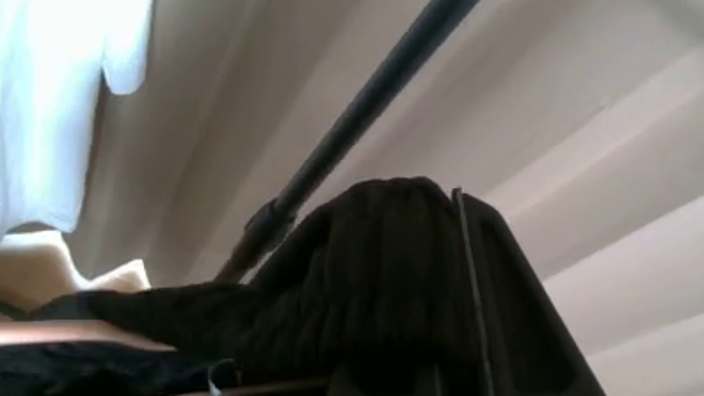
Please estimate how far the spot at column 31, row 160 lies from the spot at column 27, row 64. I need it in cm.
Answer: 18.9
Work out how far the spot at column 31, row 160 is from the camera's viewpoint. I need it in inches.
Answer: 28.9
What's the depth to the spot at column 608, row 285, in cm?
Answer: 73.2
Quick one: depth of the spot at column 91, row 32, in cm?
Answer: 58.2
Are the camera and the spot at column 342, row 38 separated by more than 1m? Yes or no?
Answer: no
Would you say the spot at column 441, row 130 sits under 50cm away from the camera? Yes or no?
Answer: no
